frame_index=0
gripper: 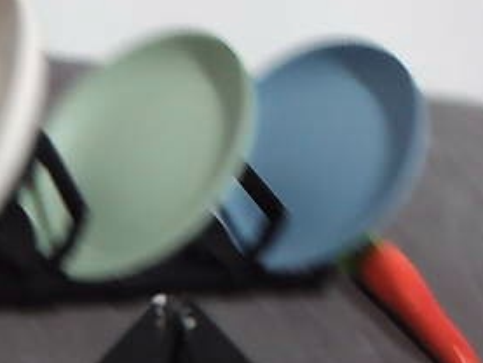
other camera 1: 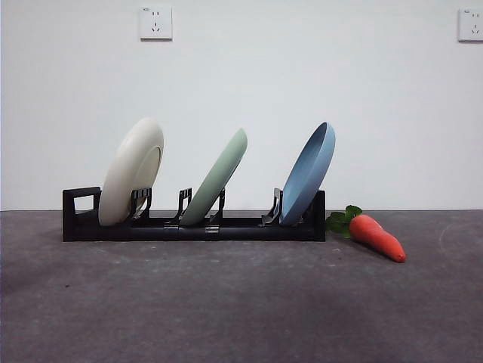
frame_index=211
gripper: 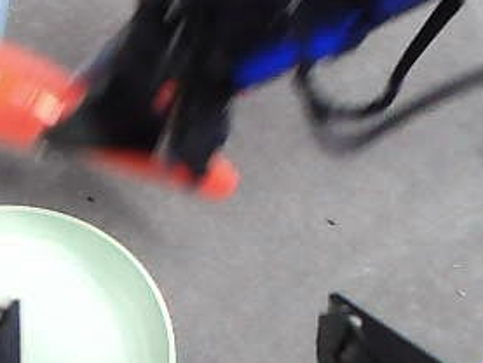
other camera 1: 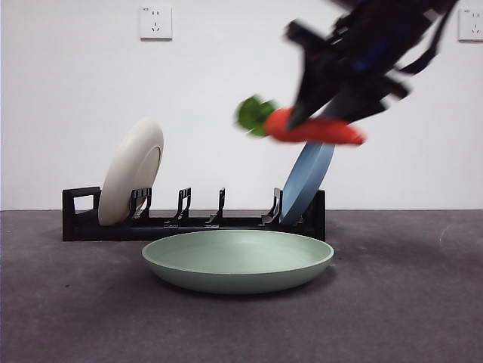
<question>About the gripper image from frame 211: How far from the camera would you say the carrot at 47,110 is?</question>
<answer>38.5 centimetres</answer>
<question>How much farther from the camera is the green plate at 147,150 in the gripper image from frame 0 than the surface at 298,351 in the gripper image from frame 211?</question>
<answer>8.1 centimetres</answer>
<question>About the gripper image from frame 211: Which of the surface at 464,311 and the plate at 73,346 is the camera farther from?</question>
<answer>the surface at 464,311</answer>
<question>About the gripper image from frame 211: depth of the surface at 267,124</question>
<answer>60.2 centimetres</answer>
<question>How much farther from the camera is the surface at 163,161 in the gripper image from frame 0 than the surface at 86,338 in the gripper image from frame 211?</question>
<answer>9.6 centimetres</answer>
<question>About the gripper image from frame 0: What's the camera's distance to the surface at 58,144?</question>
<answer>58.1 centimetres</answer>
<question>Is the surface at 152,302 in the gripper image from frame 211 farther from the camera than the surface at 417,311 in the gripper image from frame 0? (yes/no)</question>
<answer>no</answer>
